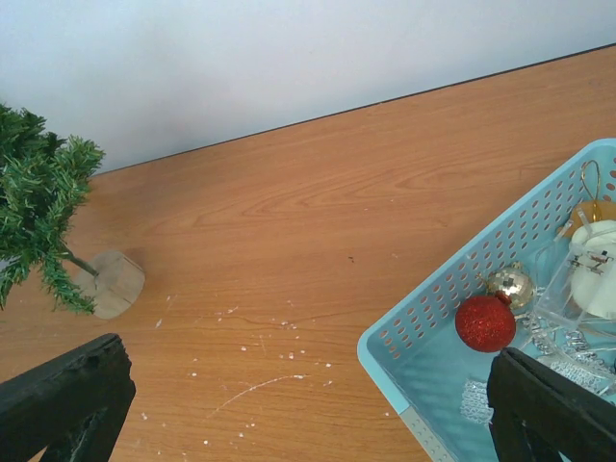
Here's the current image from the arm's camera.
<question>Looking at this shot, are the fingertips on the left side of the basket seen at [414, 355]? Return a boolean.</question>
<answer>true</answer>
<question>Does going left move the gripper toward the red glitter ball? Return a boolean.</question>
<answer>false</answer>
